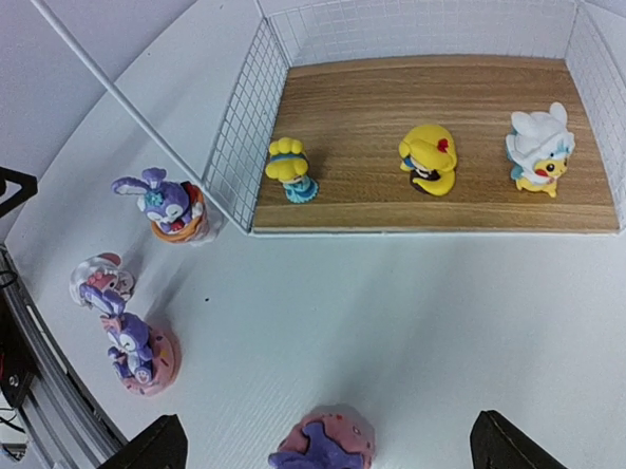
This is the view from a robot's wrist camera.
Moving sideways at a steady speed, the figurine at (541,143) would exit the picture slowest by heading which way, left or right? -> left
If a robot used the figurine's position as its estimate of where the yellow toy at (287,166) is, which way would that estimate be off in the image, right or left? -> right
